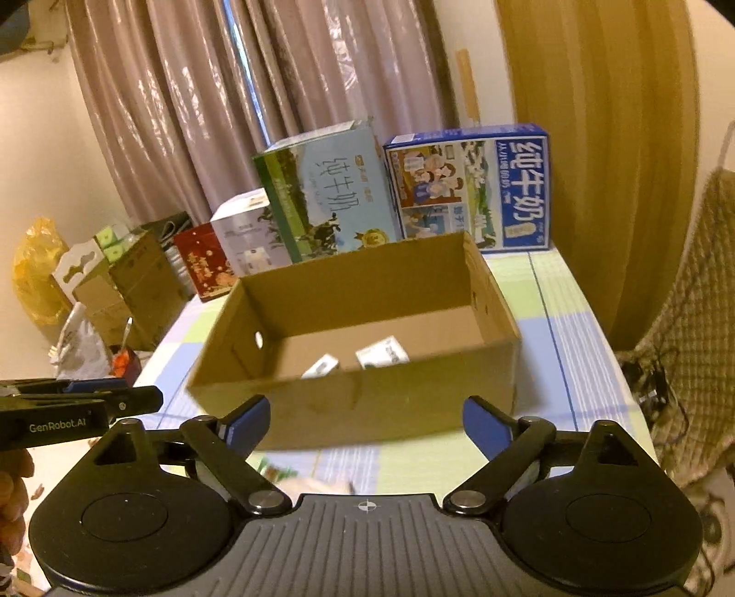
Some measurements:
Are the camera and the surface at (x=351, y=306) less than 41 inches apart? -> yep
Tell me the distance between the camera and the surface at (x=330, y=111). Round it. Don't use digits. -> fifty inches
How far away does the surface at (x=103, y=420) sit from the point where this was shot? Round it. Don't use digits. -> five inches
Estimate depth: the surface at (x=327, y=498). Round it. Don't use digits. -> two inches
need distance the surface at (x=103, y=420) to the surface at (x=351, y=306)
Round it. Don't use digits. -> sixteen inches
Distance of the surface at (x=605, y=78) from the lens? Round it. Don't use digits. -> seventeen inches
